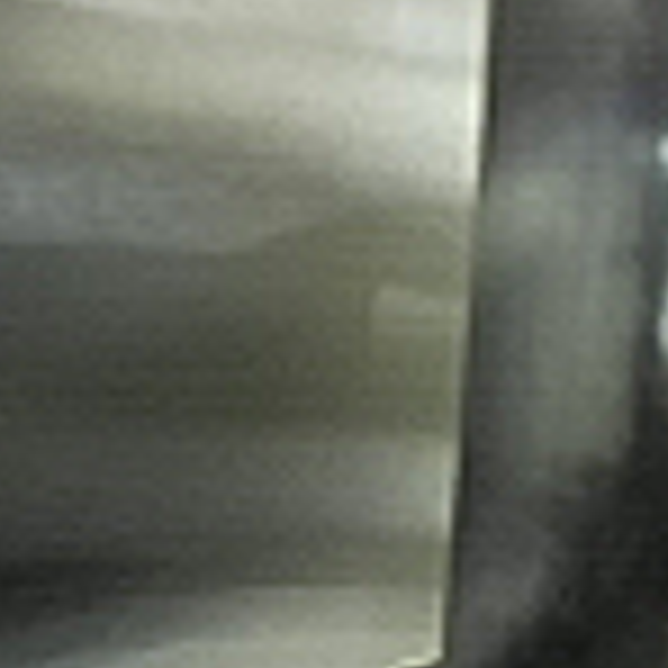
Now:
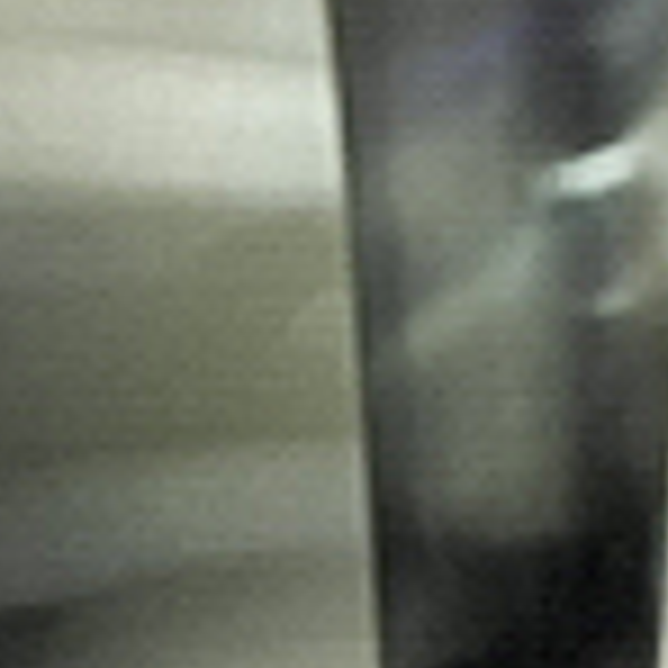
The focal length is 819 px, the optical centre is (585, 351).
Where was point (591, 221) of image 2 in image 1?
moved
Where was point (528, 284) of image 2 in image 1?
moved
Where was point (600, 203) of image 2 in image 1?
moved
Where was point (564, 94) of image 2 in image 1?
moved
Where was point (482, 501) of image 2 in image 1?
moved
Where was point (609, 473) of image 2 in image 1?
on the gripper
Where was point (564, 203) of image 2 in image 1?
moved
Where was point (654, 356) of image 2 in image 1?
on the gripper
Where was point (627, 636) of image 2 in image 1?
on the gripper
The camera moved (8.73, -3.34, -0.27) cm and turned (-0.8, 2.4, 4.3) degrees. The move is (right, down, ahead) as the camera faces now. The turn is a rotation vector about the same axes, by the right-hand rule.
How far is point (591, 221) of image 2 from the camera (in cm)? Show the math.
Same point in image 1: it moved, so can't triangulate
Depth by eye ≈ 7.5 cm
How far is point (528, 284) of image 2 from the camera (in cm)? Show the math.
Same point in image 1: it moved, so can't triangulate
Depth by eye ≈ 7.7 cm
